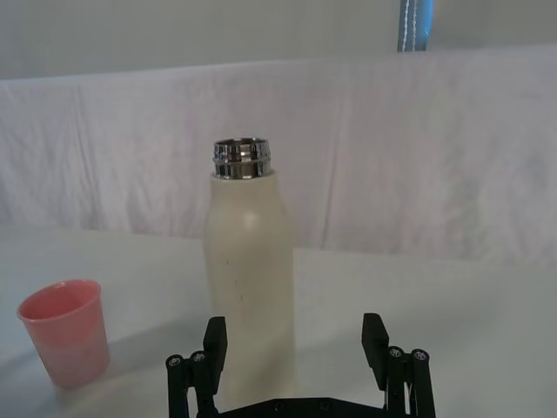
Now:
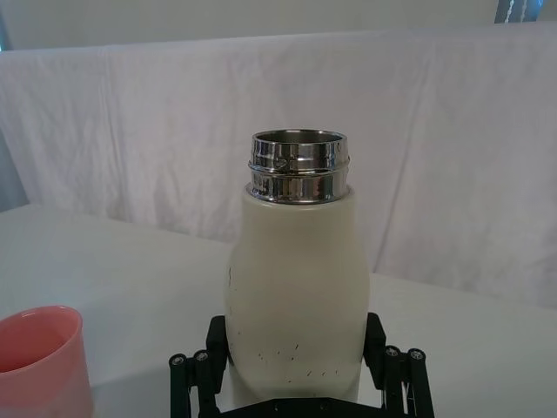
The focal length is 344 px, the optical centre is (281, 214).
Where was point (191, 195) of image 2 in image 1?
[160, 202]
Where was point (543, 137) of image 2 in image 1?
[429, 133]
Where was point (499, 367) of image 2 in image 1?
[405, 297]
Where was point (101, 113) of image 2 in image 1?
[71, 135]
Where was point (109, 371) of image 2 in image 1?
[116, 333]
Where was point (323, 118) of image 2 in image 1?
[268, 129]
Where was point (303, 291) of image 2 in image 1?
[253, 218]
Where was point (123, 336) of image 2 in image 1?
[121, 311]
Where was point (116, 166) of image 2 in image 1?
[88, 182]
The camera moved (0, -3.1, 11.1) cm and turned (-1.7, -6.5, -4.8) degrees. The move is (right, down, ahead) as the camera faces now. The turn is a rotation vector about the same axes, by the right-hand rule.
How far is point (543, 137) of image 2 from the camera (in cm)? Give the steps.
In image 1: (429, 133)
Lens distortion: small
With the camera's turn undone = (429, 133) rotated by (1.7, 6.5, 4.8) degrees = (486, 132)
Parallax in x = 486 − 543 = -57 px
Pixels from centre = 486 − 281 = 205 px
Depth = (focal length × move right − pixels from centre × move ahead) ÷ parallax = (344 × 0 − 205 × 11.1) ÷ (-57) = (0 − 2275.5) ÷ (-57) = -2275.5 ÷ (-57) = 39.9 cm
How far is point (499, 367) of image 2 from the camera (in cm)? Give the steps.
In image 1: (405, 297)
Lens distortion: small
With the camera's turn undone = (405, 297) rotated by (1.7, 6.5, 4.8) degrees = (443, 302)
Parallax in y = 302 − 367 = -65 px
Pixels from centre = 302 − 214 = 88 px
Depth = (focal length × move down − pixels from centre × move ahead) ÷ parallax = (344 × (-3.1) − 88 × 11.1) ÷ (-65) = (-1066.4 − 976.8) ÷ (-65) = -2043.2 ÷ (-65) = 31.4 cm
